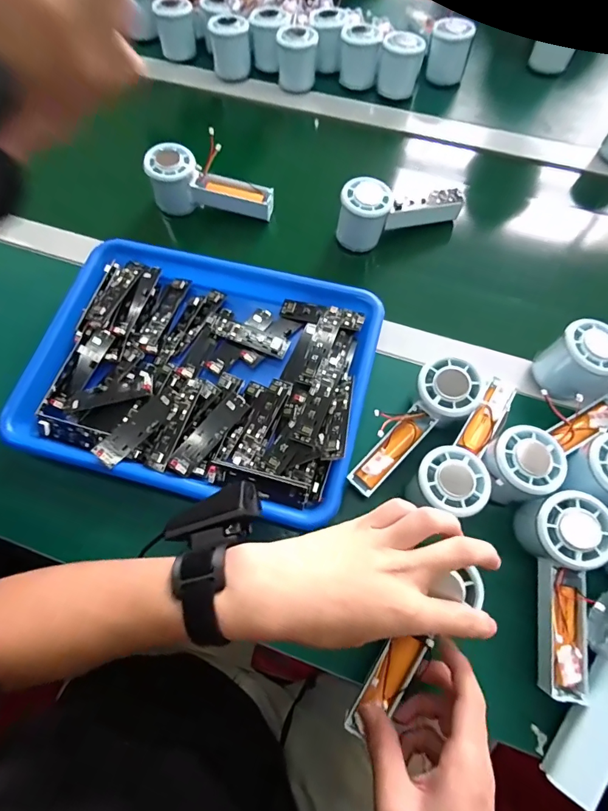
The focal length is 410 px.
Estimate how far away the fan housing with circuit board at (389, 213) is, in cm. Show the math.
Edge pixels: (339, 196), (460, 212)
Actual span ≈ 14.3 cm
Apparent span = √((460 - 339)² + (212 - 196)²) = 122 px
Depth = focal length × actual span / apparent span = 410 × 14.3 / 122 = 48.1 cm
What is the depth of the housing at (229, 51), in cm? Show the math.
Edge pixels: (227, 13), (234, 82)
Actual span ≈ 10.1 cm
Apparent span = √((234 - 227)² + (82 - 13)²) = 69 px
Depth = focal length × actual span / apparent span = 410 × 10.1 / 69 = 60.0 cm
